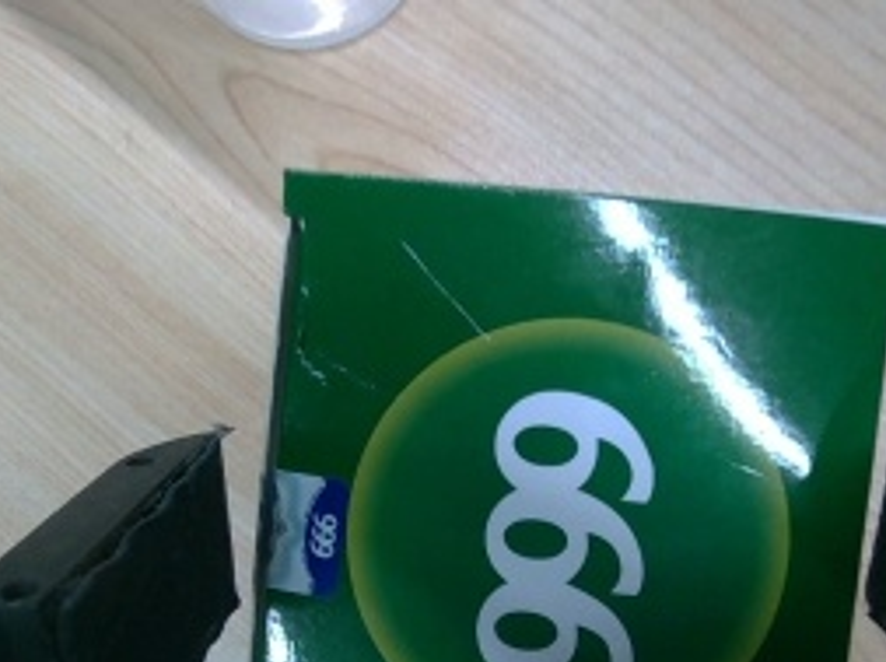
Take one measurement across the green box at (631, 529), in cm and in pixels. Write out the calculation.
True size ~ 7.3 cm
Edges: (270, 502), (860, 547)
Apparent size = sqrt((860 - 270)**2 + (547 - 502)**2) = 592 px
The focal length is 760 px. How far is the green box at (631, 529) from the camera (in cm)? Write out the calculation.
Distance = focal length * true size / apparent size = 760 * 7.3 / 592 = 9.4 cm
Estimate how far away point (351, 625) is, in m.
0.096
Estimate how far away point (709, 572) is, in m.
0.093
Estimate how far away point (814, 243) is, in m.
0.091
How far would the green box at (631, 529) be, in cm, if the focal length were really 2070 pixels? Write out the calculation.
Distance = focal length * true size / apparent size = 2070 * 7.3 / 592 = 25.5 cm
